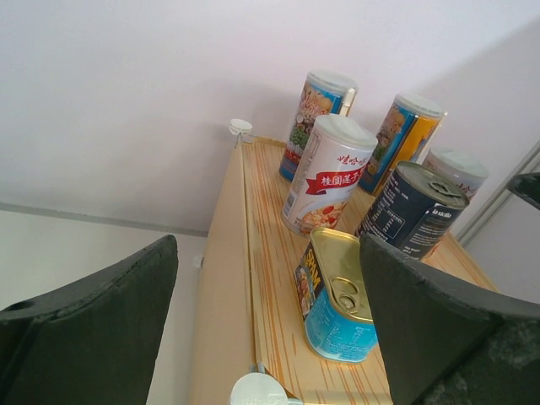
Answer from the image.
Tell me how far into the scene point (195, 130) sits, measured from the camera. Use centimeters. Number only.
62.2
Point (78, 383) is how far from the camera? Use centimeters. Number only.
7.4
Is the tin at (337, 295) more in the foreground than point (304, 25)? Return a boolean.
True
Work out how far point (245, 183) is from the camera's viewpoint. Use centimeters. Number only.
40.9
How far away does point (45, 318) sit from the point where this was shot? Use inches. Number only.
2.5
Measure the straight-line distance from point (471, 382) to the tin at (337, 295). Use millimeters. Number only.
157
